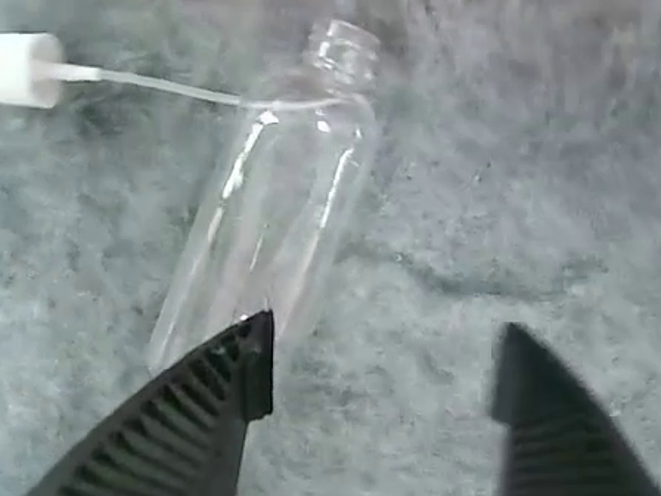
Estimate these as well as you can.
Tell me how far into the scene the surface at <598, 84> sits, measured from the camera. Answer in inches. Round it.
Somewhere near 8in.
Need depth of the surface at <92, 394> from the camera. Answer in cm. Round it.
24cm.
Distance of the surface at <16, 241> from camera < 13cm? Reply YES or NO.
NO
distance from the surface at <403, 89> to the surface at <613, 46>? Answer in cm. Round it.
They're about 6cm apart.
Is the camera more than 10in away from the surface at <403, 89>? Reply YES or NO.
NO
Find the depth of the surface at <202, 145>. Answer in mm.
The camera is 221mm from the surface at <202, 145>.
